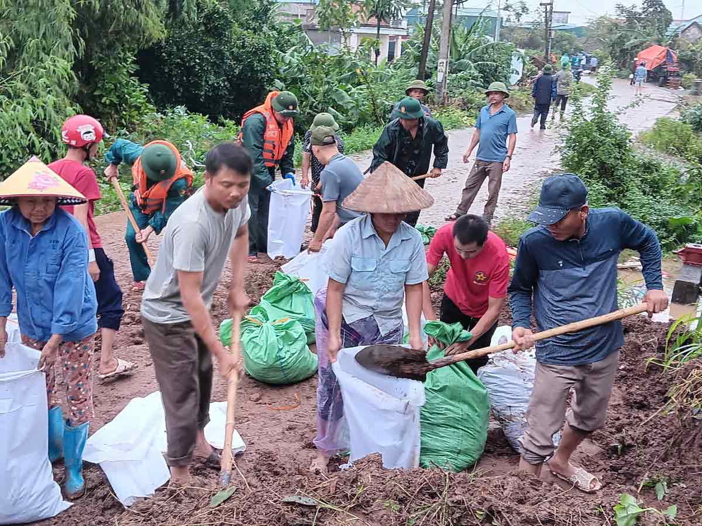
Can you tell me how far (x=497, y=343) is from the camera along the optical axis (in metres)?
4.44

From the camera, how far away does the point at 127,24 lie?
11.4 meters

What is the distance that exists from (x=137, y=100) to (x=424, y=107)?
804cm

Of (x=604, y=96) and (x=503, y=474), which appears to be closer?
(x=503, y=474)

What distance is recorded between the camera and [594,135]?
9.59 metres

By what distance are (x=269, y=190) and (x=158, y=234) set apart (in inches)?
67.5

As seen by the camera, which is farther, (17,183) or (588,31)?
(588,31)

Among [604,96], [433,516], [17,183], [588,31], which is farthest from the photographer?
[588,31]

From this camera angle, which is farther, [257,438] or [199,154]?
[199,154]

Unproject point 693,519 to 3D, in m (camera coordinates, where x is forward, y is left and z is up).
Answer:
(2.80, -1.41, -1.06)

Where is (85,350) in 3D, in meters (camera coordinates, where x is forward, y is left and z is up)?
(3.24, 1.26, -0.42)

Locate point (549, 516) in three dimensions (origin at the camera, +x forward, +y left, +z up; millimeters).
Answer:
(2596, -756, -969)

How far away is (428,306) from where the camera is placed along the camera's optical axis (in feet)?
12.8

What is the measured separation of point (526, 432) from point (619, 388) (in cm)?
158

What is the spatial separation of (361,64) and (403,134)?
1146 centimetres

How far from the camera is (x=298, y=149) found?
43.0 feet

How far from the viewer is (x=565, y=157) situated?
10047 mm

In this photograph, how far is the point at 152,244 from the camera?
725 centimetres

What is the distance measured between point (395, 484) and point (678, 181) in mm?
8821

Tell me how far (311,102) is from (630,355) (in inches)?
484

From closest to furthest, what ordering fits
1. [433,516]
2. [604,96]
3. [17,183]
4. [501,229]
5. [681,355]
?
[433,516] < [17,183] < [681,355] < [501,229] < [604,96]

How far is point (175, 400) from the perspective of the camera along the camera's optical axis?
3.07m

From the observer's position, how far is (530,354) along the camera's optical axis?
4.42 metres
